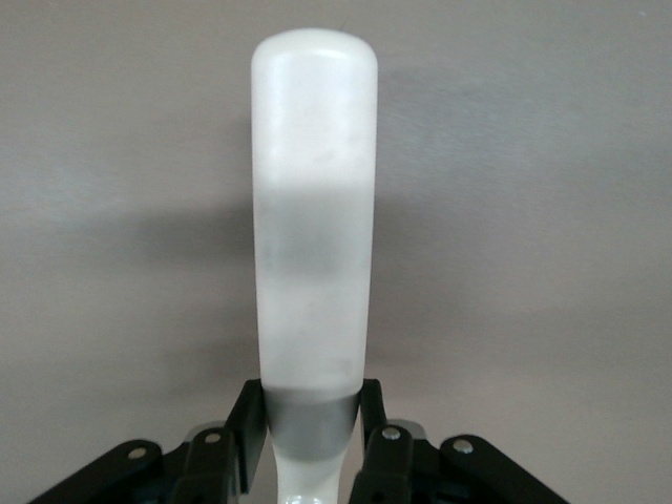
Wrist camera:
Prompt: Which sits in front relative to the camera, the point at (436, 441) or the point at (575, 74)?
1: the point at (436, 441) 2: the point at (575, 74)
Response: 2

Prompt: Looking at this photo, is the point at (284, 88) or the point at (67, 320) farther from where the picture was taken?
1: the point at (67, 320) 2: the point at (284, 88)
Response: 1

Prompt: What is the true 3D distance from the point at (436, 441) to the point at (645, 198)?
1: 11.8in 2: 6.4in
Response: 2

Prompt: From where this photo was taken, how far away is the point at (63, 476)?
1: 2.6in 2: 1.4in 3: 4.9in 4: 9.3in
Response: 4

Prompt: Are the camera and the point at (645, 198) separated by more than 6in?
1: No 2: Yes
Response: 2

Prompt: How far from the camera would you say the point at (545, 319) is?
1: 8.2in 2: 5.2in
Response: 1

